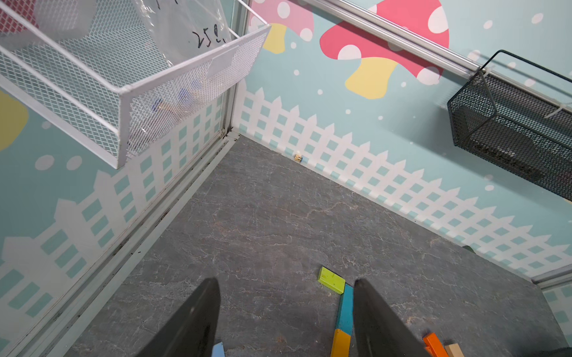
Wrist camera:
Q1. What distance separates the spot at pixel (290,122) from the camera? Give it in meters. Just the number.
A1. 0.699

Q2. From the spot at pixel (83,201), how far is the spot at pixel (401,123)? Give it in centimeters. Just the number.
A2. 70.9

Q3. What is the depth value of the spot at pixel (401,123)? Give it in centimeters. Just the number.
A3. 60.4

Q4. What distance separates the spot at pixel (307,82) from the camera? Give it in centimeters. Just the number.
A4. 60.5

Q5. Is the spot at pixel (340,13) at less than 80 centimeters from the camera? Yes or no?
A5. yes

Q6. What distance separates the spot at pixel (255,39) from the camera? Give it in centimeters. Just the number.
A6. 27.3

